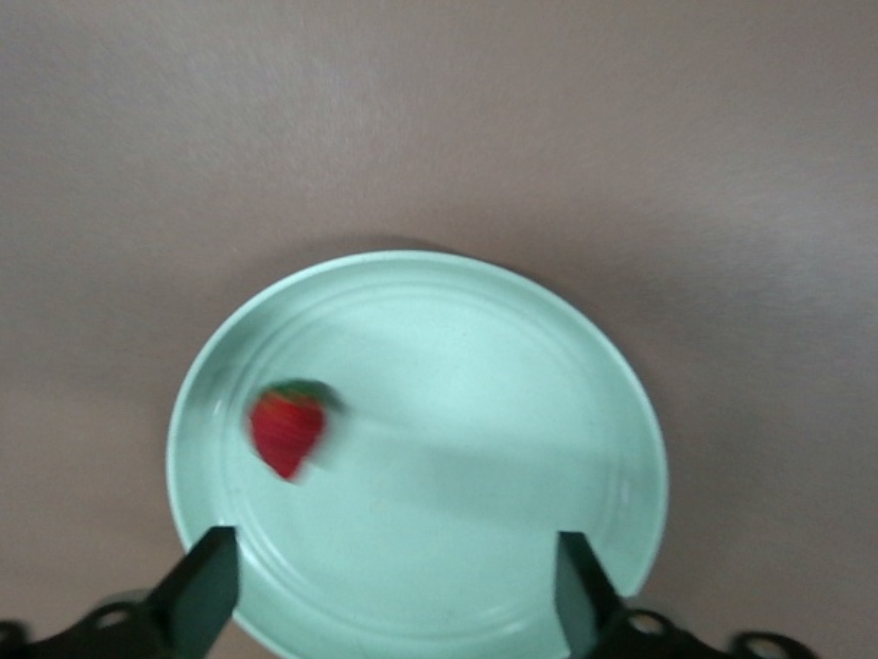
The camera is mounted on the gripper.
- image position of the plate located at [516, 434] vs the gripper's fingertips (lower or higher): Higher.
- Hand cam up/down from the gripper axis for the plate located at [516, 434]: Up.
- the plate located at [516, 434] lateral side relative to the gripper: Right.
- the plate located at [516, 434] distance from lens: 23.3 cm.
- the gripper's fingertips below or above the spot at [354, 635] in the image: Above.
